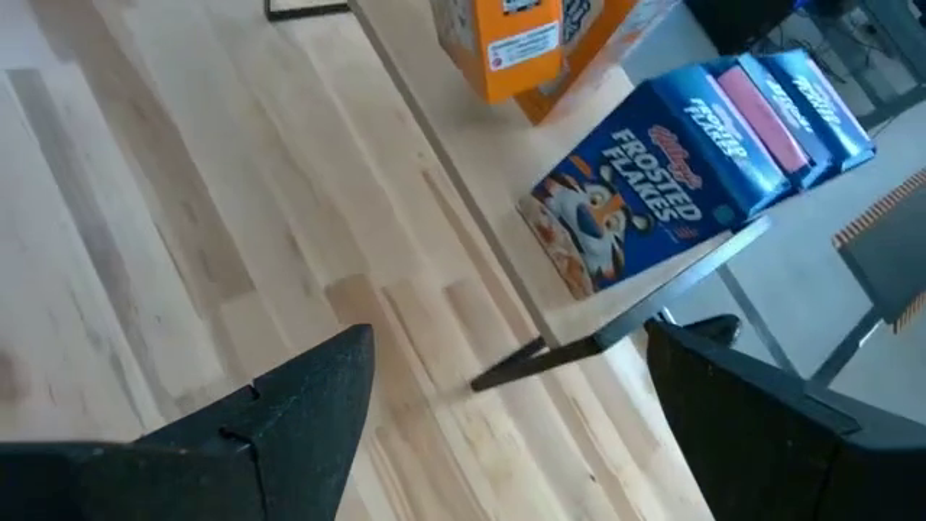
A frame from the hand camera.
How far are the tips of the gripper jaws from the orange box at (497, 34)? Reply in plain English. The orange box at (497, 34) sits 15.5 centimeters from the gripper's fingertips.
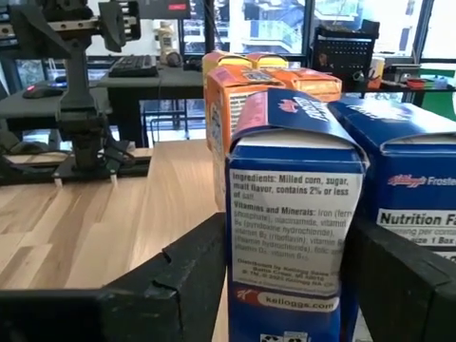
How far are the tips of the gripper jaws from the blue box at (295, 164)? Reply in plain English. The blue box at (295, 164) sits 3.6 centimeters from the gripper's fingertips.
